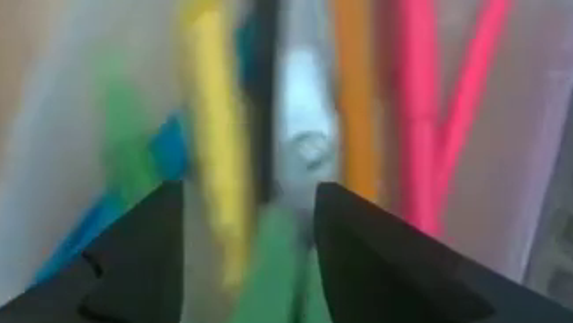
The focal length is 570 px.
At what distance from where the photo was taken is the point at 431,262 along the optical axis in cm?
7.8

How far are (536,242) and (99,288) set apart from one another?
15.0 centimetres

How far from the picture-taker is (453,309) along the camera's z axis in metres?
0.067

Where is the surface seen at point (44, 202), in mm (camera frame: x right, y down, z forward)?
(-77, 13, 175)

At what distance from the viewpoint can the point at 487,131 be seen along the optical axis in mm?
181

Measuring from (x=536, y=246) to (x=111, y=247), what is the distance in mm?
143

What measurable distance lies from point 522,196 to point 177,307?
0.126 m

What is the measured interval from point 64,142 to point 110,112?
0.034m

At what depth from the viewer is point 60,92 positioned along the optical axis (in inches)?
7.01

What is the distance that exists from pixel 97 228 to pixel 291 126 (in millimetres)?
62

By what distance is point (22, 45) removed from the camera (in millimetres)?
178

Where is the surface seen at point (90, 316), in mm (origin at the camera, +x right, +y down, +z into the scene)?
(-20, 16, 58)

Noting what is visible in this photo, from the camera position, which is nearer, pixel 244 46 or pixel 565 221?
pixel 244 46

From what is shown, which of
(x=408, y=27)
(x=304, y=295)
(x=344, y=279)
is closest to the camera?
(x=344, y=279)

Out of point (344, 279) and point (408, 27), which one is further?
point (408, 27)

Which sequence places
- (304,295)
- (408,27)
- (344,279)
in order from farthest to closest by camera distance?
(408,27), (304,295), (344,279)

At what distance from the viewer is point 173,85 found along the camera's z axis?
182 millimetres

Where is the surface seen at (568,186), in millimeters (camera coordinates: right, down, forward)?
(82, 7, 184)

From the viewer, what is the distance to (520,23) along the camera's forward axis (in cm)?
18.5

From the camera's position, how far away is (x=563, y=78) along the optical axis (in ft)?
0.582

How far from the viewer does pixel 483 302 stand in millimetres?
68

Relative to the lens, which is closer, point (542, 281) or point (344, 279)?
point (344, 279)

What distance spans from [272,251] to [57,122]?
3.22 inches
